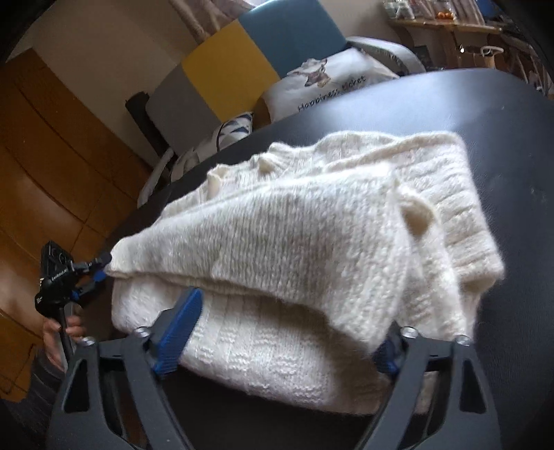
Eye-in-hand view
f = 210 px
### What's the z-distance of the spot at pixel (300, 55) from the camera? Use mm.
684 mm.

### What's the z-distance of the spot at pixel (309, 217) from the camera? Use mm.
111 mm.

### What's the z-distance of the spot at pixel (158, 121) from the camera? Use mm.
965 mm.

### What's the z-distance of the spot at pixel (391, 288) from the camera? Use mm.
77 mm.

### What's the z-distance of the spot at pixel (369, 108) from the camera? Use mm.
242 mm.

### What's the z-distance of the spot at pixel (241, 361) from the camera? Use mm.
123 mm.

